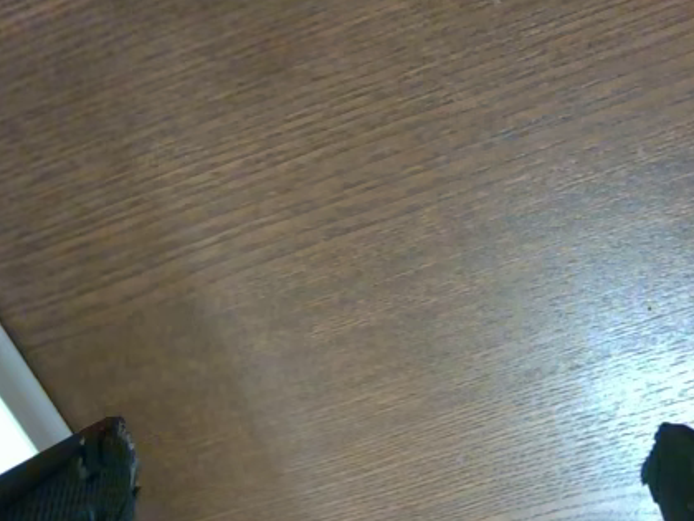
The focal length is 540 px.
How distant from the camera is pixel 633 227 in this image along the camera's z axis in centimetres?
19.1

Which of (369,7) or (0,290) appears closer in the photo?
(369,7)

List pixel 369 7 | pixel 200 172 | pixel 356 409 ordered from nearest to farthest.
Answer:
pixel 369 7 < pixel 200 172 < pixel 356 409

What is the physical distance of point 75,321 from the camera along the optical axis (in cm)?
21.6

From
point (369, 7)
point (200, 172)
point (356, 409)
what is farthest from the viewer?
point (356, 409)

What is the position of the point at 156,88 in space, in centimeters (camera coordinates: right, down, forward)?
(-6.5, -5.9, 18.7)

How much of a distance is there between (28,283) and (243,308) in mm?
81

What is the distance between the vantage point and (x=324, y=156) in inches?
7.49

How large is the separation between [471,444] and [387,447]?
0.036m

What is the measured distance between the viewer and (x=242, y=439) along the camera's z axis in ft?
0.751

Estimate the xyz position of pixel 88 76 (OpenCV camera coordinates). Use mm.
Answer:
(-87, -62, 187)

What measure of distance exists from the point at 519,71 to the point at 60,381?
212 millimetres

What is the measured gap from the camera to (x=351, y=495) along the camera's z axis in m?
0.235

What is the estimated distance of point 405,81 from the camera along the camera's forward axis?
18.1cm

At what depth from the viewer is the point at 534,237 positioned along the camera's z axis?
0.194 metres

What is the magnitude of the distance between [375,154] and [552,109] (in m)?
0.064

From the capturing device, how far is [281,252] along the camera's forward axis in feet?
0.664

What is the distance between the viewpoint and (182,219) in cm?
20.1

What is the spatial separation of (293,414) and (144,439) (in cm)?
6.4

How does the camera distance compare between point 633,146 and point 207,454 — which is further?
point 207,454

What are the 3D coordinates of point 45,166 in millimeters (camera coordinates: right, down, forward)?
(-106, -34, 198)

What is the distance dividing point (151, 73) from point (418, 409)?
0.161 meters

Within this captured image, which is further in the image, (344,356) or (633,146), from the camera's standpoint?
(344,356)
